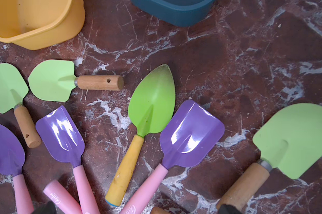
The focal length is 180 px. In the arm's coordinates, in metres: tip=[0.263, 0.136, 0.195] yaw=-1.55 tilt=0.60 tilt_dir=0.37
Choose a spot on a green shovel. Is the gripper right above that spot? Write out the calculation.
Green shovel: pixel (293, 140)
Spot straight below the gripper: (163, 159)
Error right in the image ≈ 0.178 m
Error up in the image ≈ 0.030 m
Image right, in the arm's axes = (cos(yaw), sin(yaw)) = (cos(-1.55), sin(-1.55)) = (0.021, -1.000)
Image up, in the arm's axes = (-sin(yaw), cos(yaw)) = (1.000, 0.021)
Move = error right × image right + error up × image up = 0.178 × (0.021, -1.000) + 0.030 × (1.000, 0.021) = (0.034, -0.177) m
Goal = tip + move = (0.263, 0.136) + (0.034, -0.177) = (0.297, -0.041) m
Length of the move = √(0.034² + (-0.177)²) = 0.180 m
Lined up (within 0.02 m)? 0.180 ≥ 0.02, so no
